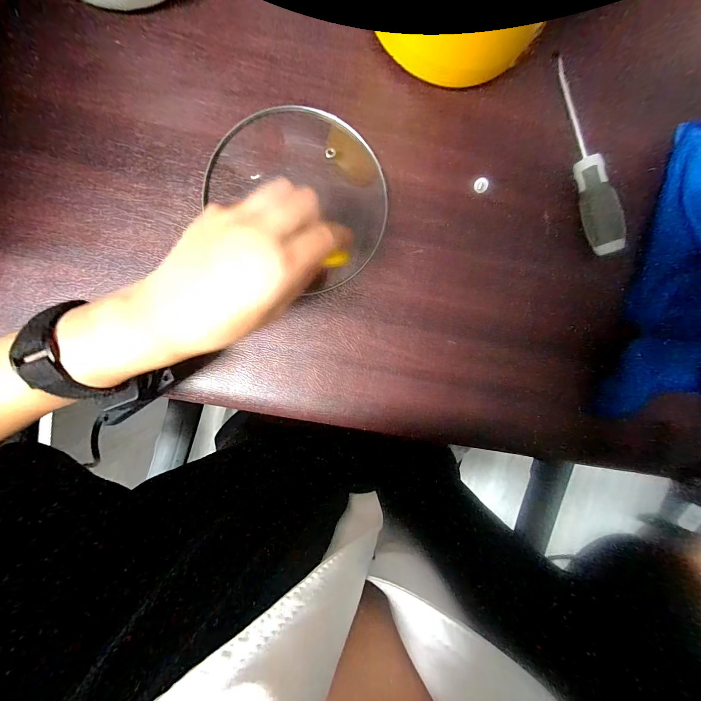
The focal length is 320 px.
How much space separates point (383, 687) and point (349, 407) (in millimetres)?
189

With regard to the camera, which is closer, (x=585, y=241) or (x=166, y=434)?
(x=585, y=241)

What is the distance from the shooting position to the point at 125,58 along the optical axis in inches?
10.66

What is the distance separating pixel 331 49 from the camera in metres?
0.277

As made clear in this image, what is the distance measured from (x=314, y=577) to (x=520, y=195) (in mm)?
344

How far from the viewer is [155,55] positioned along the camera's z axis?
0.890ft

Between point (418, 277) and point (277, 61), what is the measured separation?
224 millimetres

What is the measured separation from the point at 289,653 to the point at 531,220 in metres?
0.362

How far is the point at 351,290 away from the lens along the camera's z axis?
0.296 m

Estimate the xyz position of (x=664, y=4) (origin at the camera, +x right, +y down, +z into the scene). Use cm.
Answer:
(30.4, -33.5, 30.7)

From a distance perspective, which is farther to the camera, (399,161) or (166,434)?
(166,434)

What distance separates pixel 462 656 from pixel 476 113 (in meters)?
0.384

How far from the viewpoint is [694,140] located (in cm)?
28.1

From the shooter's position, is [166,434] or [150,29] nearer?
[150,29]

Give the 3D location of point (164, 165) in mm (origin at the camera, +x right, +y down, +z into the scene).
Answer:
(-162, -161, 279)

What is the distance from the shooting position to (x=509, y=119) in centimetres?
29.1

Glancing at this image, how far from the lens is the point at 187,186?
0.280 metres

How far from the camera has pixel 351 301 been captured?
0.298 m

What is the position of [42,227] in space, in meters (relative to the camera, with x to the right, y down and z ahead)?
(-0.262, -0.105, 0.272)

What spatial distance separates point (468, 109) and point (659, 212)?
0.674 feet

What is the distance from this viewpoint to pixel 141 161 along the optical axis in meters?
0.277
